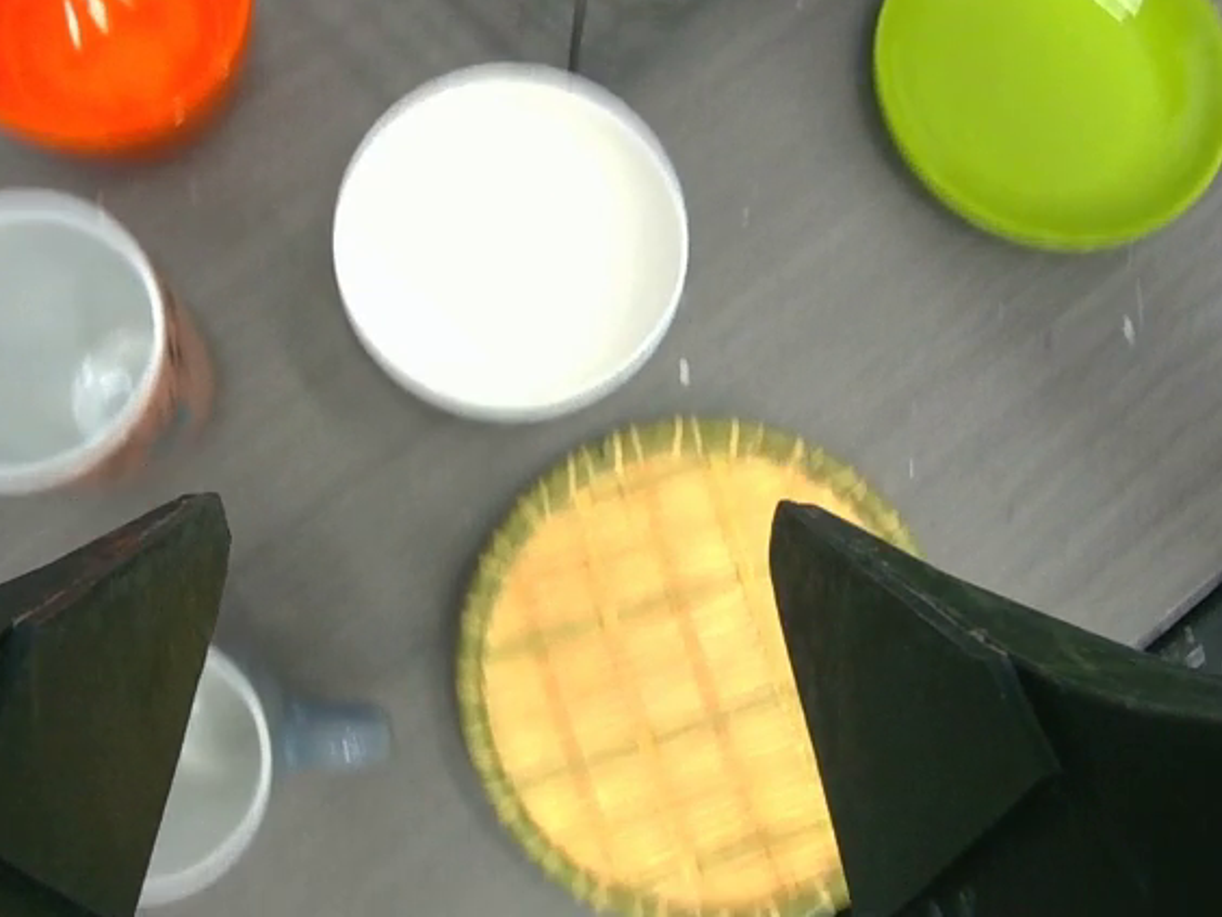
In the depth comparison of the lime-green plate and the white bowl seen at 508,217, the closer one is the white bowl.
Between the white bowl seen at 508,217 and the lime-green plate seen at 1056,70, the distance is 10.1 in.
The white bowl seen at 508,217 is roughly 4.6 in across.
